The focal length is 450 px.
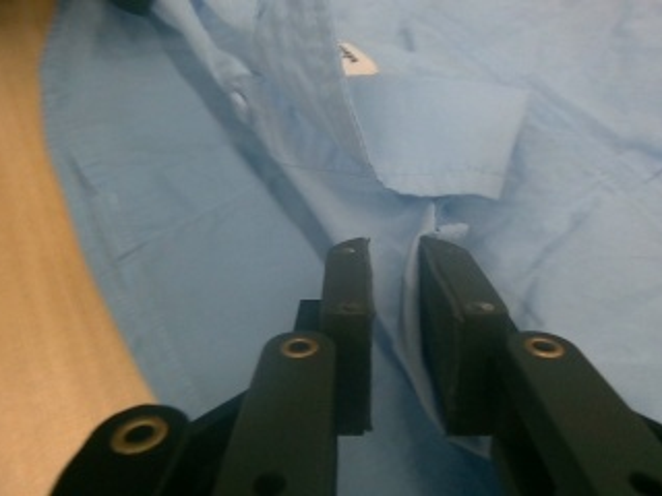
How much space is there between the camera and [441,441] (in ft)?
0.286

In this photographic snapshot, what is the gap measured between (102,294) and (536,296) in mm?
127

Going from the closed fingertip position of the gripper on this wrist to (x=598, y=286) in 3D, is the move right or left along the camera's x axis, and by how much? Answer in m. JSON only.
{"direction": "right", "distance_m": 0.042}

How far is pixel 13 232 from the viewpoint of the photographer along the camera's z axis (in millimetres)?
165

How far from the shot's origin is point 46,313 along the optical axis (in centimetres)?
14.5

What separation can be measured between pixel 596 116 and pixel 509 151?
0.115ft

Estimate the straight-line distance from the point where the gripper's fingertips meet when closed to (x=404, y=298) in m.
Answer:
0.016

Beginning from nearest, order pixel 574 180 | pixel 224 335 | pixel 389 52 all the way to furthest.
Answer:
pixel 574 180 < pixel 224 335 < pixel 389 52

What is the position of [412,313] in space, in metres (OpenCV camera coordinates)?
(0.017, 0.014, 0.094)

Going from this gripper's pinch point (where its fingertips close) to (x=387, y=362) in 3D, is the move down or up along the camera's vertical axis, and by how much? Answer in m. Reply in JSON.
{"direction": "down", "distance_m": 0.018}

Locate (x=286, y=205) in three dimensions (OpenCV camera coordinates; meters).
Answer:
(-0.013, -0.013, 0.138)

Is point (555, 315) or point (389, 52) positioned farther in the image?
point (389, 52)

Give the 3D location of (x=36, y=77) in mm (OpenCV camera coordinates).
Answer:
(-135, -78, 213)

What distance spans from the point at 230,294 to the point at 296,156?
47 mm

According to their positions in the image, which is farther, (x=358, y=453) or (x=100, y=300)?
(x=100, y=300)

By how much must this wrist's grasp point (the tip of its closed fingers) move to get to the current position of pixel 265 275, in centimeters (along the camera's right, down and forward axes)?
(-3.3, 0.1, 1.2)

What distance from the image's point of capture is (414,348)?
0.093 meters

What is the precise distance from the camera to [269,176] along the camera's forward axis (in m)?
0.149

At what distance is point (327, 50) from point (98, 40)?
0.141 m

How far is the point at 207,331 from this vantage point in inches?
5.25

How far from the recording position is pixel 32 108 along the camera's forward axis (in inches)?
7.92

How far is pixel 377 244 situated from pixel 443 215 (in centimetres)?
1.9

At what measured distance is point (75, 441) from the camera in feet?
0.401

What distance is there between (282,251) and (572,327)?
0.075 m

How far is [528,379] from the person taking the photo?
0.195ft

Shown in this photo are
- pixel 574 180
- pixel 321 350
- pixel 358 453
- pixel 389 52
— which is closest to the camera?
pixel 321 350

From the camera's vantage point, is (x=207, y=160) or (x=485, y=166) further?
(x=207, y=160)
